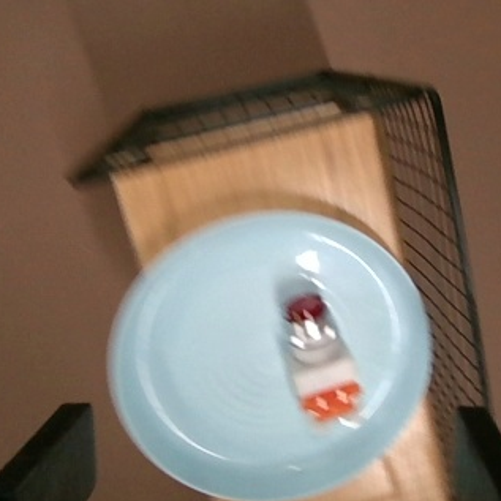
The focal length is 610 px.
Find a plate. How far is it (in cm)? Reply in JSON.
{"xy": [199, 376], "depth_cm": 36.8}
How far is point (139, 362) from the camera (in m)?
0.355
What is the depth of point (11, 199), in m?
0.481
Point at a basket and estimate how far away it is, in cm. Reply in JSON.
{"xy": [435, 220], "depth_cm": 30.8}
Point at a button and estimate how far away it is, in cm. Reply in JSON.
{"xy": [316, 353], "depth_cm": 36.7}
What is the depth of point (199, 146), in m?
0.307
